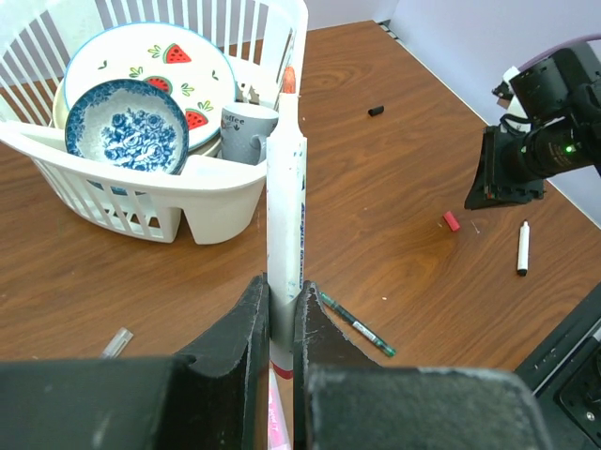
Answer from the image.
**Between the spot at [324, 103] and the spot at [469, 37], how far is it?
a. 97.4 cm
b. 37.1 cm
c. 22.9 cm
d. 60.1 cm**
b

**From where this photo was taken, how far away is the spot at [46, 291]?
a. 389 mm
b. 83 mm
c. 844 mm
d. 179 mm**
a

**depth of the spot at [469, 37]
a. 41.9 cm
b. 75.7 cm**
b

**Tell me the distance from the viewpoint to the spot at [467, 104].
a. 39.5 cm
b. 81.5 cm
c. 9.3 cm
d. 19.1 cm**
b

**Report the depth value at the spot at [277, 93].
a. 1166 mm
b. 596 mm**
b

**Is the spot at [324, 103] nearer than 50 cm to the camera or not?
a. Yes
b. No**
b

